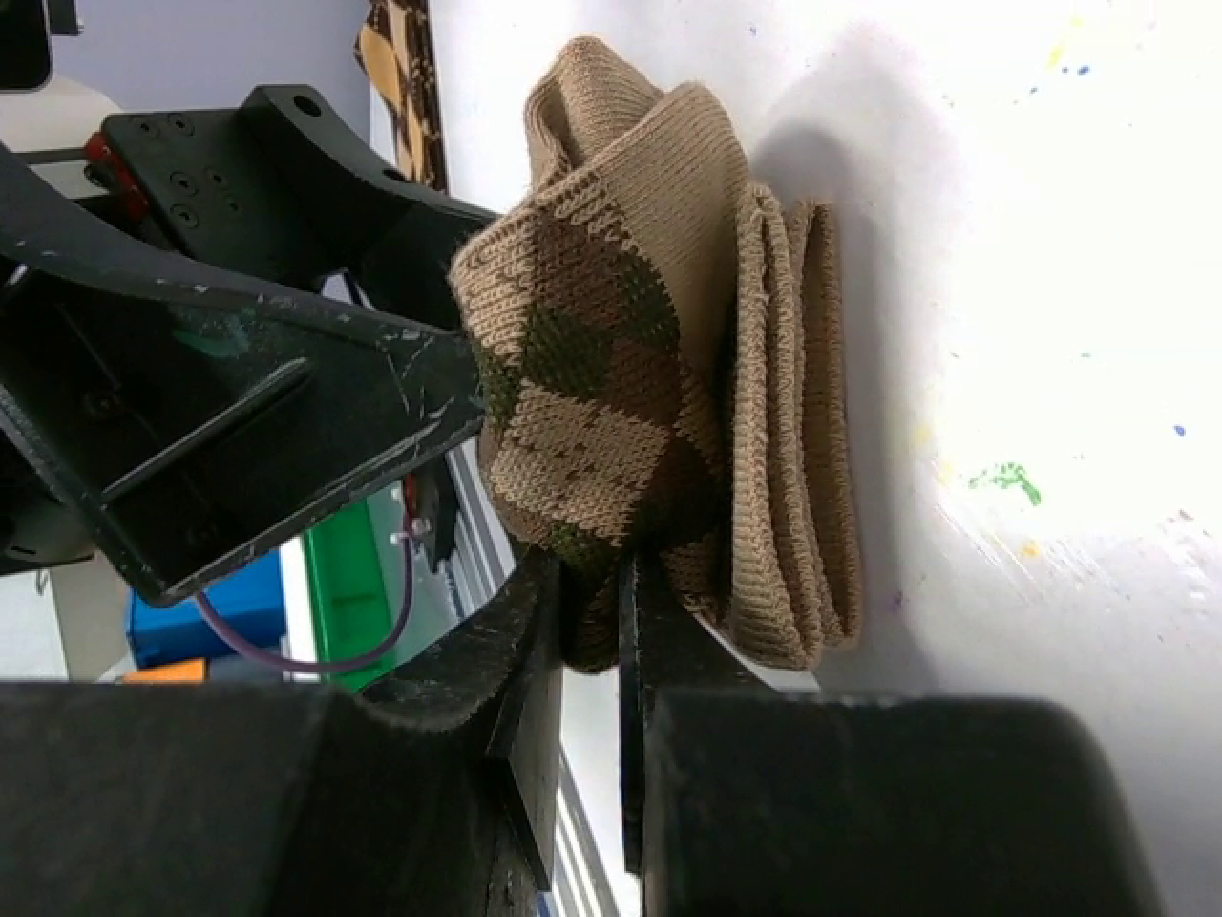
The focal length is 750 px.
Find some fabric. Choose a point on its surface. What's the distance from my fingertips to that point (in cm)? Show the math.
Where the fingertips would meet: at (599, 547), depth ~ 14.9 cm
Fabric: at (652, 314), depth ~ 11.3 cm
Forward = object depth - fingertip depth = 11.3 - 14.9 = -3.6 cm
Right of the fingertips ~ 0.9 cm
Down from the fingertips ~ -3.9 cm
Straight-line distance = sqrt(forward**2 + right**2 + down**2) = sqrt((-3.6)**2 + 0.9**2 + (-3.9)**2) = 5.4 cm
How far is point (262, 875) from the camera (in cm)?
2.9
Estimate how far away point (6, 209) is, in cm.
13.0
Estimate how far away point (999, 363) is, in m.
0.095
